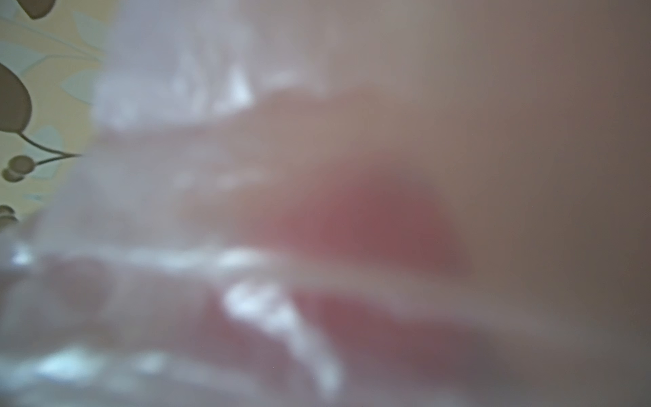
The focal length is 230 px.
### Looking at this photo, is the spot at (277, 325) farther from the camera than the spot at (278, 349)? (yes/no)
yes

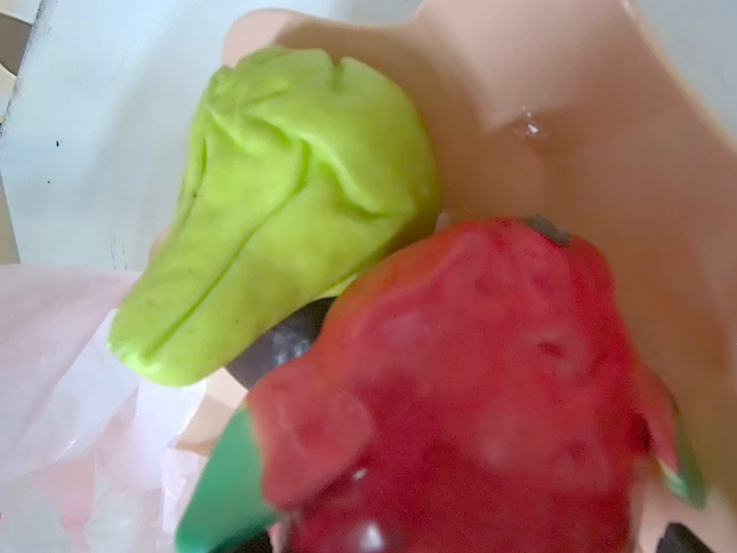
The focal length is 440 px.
### Looking at this photo, is the spot at (479, 346) farther from the camera than the spot at (90, 63)? (yes/no)
no

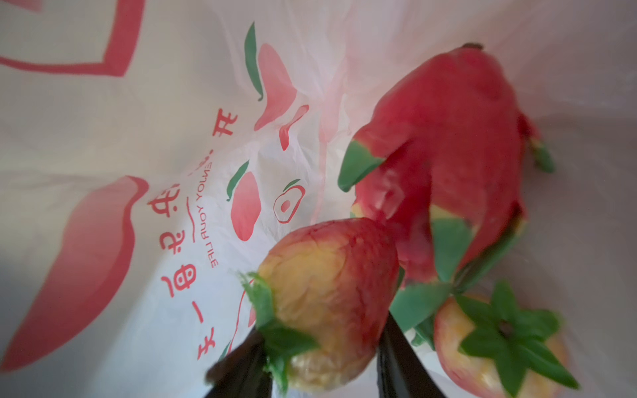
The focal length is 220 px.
### Looking at this photo, is the spot at (513, 131) farther from the camera than the spot at (399, 321)? (yes/no)
no

